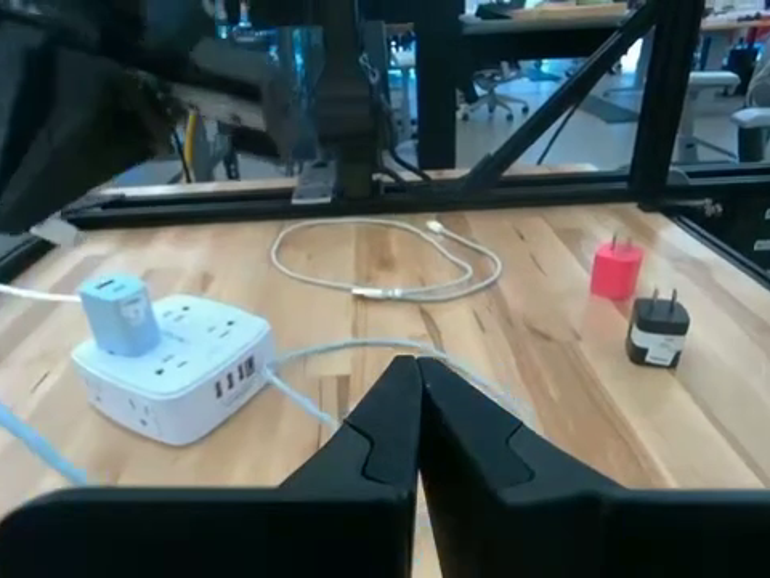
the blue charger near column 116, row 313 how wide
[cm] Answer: Approximately 3.7 cm.
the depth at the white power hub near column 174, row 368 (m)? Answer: The depth is 0.316 m.
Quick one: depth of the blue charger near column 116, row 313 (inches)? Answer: I'd estimate 12.1 in.
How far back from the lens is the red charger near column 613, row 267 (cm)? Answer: The red charger near column 613, row 267 sits about 44.7 cm away.
